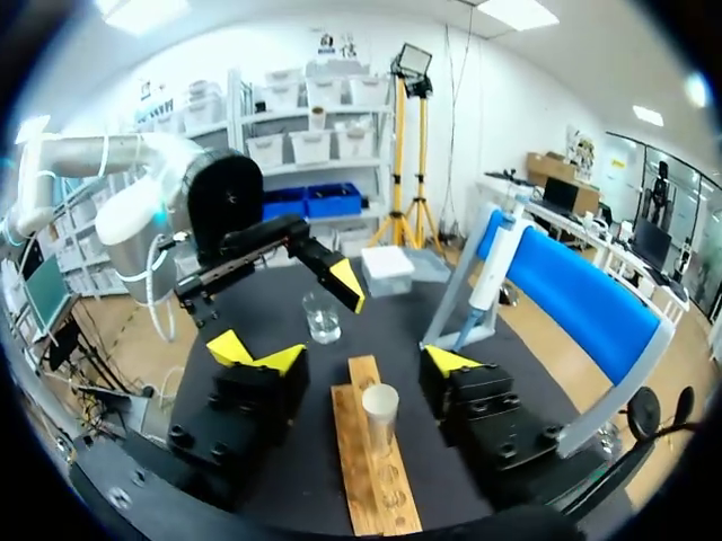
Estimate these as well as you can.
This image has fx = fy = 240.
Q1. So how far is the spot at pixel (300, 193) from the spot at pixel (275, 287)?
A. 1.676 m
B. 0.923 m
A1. A

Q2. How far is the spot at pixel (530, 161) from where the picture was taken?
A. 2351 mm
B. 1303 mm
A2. A

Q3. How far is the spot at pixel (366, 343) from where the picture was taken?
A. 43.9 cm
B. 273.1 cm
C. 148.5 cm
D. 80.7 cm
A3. A

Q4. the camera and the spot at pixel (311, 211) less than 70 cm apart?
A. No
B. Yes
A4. A

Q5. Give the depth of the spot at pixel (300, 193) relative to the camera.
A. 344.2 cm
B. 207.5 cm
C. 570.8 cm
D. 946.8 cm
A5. B

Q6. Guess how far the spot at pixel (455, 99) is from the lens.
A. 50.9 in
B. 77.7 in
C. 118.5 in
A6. B

